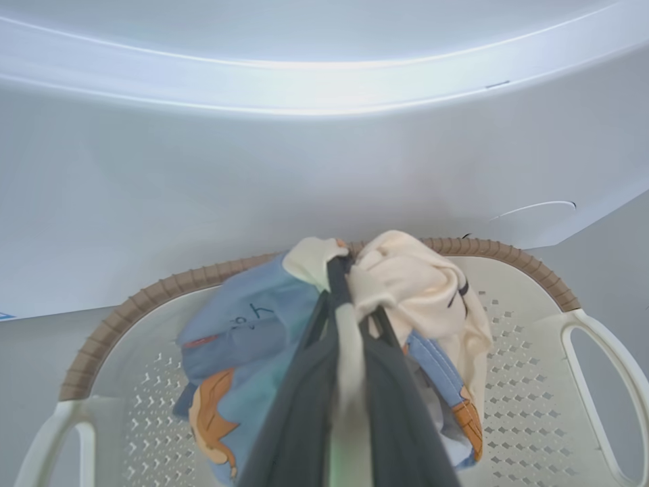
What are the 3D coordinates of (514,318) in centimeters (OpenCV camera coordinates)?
(13.0, 5.2, 21.7)

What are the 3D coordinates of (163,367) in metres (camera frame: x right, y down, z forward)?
(-0.094, 0.073, 0.204)

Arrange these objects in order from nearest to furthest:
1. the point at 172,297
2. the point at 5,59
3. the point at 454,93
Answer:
the point at 5,59 → the point at 454,93 → the point at 172,297

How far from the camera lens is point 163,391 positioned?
0.688 feet

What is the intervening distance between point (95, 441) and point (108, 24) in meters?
0.173

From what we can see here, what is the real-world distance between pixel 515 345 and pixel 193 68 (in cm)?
24.9

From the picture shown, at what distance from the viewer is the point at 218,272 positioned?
176 millimetres

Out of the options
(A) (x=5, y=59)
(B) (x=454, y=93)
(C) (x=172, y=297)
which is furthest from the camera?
(C) (x=172, y=297)

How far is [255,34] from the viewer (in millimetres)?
93

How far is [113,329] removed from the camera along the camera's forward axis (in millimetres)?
162

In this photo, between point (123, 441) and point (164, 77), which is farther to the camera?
point (123, 441)

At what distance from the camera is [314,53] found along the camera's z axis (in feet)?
0.333

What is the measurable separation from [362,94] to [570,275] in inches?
14.06

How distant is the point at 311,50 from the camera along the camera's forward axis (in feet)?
0.330

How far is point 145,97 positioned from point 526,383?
0.886 feet

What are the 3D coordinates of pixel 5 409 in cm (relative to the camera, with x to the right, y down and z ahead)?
(-23.7, 12.4, 25.7)

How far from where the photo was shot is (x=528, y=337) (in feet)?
0.699

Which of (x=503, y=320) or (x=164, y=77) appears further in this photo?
(x=503, y=320)

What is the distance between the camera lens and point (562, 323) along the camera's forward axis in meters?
0.189

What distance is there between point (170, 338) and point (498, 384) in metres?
0.233

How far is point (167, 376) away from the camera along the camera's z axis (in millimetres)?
210

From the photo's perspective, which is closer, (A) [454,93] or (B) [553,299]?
(A) [454,93]

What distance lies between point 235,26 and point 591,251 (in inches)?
17.16
